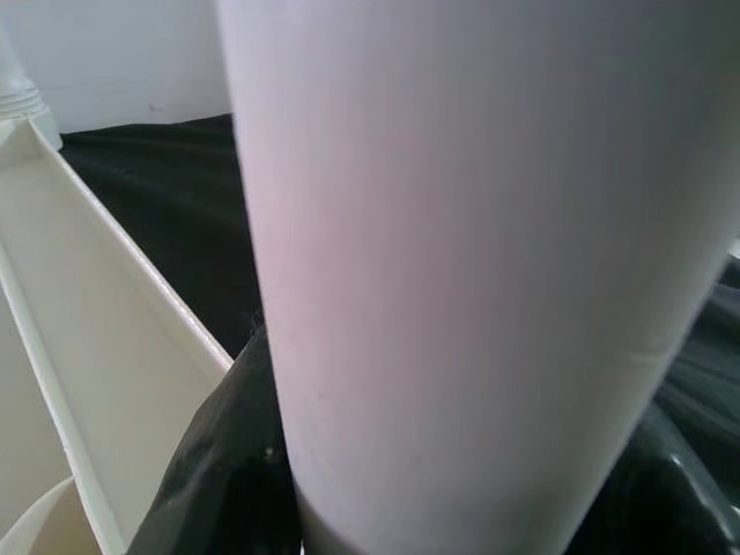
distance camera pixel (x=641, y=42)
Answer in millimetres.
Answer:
41 millimetres
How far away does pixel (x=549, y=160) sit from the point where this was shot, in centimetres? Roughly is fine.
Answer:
4 centimetres
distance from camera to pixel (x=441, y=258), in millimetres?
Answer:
50 millimetres
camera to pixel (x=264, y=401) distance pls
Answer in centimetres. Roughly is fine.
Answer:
6 centimetres
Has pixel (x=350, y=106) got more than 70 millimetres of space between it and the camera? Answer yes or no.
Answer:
No
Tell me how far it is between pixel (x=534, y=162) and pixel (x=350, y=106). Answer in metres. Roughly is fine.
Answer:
0.02 metres
